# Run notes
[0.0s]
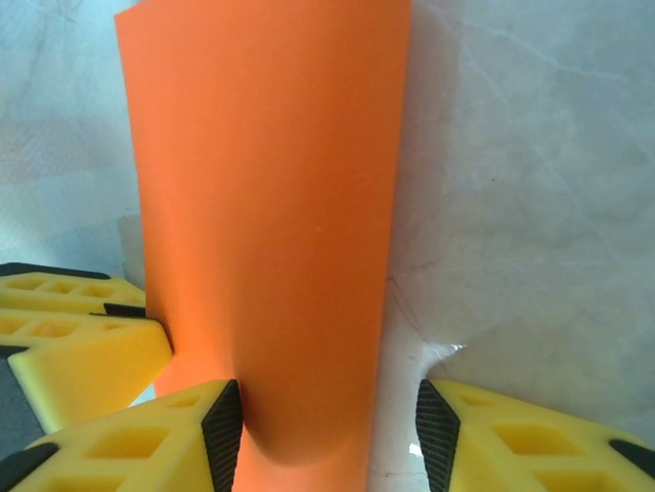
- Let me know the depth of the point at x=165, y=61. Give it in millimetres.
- Approximately 97 mm.
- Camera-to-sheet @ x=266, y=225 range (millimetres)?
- Approximately 90 mm.
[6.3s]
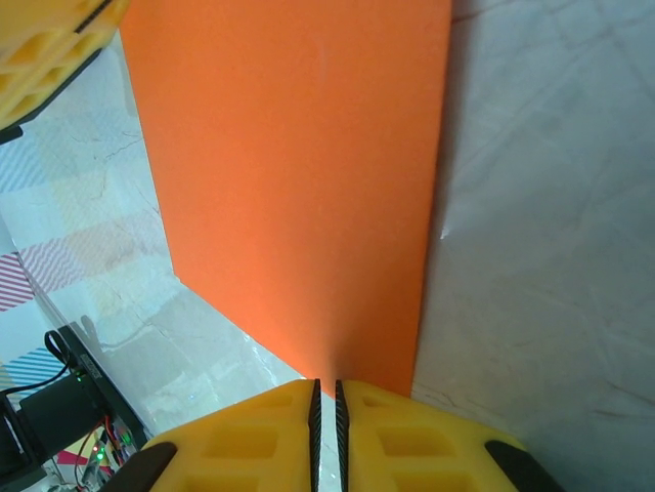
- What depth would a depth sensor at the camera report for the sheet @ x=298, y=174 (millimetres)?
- Approximately 78 mm.
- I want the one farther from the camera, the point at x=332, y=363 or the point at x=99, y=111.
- The point at x=99, y=111.
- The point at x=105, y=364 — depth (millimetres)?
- Approximately 368 mm.
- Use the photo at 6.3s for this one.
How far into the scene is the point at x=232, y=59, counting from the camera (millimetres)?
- Approximately 78 mm.
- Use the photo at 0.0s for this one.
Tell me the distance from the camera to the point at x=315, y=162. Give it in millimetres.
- Approximately 80 mm.
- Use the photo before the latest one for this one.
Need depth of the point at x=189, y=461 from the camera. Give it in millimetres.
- Approximately 62 mm.
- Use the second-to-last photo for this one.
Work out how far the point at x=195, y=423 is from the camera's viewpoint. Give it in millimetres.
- Approximately 69 mm.
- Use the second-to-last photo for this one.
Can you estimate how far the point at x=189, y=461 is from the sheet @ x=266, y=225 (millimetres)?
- Approximately 48 mm.
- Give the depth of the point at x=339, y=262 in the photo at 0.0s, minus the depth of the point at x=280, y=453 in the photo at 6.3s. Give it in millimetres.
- 25 mm.
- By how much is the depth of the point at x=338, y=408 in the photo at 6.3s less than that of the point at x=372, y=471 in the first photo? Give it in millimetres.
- 26 mm.
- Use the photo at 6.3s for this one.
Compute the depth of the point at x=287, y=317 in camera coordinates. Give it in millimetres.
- Approximately 102 mm.
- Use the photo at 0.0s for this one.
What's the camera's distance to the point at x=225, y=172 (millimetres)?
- Approximately 93 mm.
